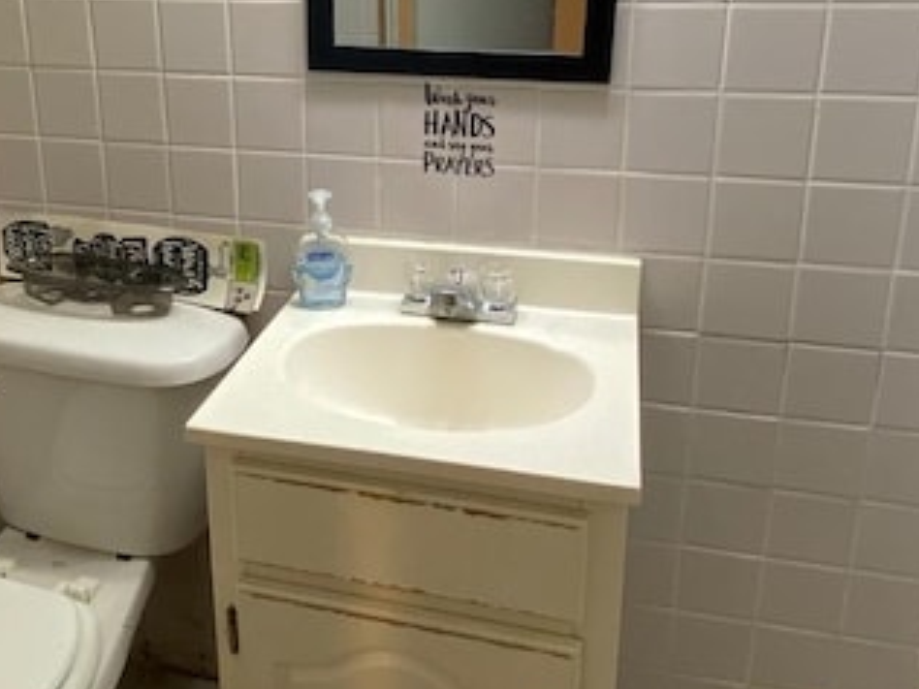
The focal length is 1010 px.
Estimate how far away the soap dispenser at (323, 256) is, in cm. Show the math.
Edge pixels: (323, 188), (323, 310)
Real size ≈ 16.9 cm
Size in pixels = 310 - 188 = 122 px
Distance = focal length × real size / size in pixels = 1010 × 16.9 / 122 = 139.9 cm
